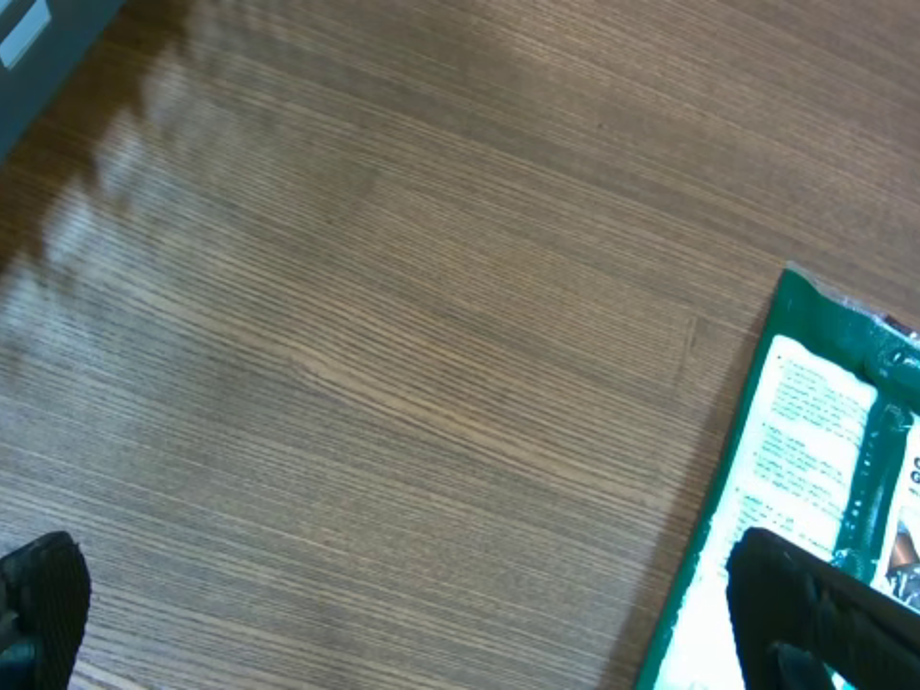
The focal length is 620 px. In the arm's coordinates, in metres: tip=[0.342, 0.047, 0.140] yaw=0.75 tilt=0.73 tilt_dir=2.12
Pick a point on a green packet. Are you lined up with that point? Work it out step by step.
Green packet: at (863, 443)
Where the gripper would land, going straight down: (341, 530)
Offset right in the picture ≈ 0.229 m
Offset up in the picture ≈ 0.038 m
Picture right, in the arm's axes = (cos(yaw), sin(yaw)) = (cos(0.75), sin(0.75)) = (0.732, 0.682)
Picture up, in the arm's axes = (-sin(yaw), cos(yaw)) = (-0.682, 0.732)
Move = offset right × picture right + offset up × picture up = 0.229 × (0.732, 0.682) + 0.038 × (-0.682, 0.732) = (0.142, 0.184) m
New position = tip + move = (0.342, 0.047) + (0.142, 0.184) = (0.484, 0.231) m
Length of the move = √(0.142² + 0.184²) = 0.232 m
Lined up (within 0.02 m)? 0.232 ≥ 0.02, so no
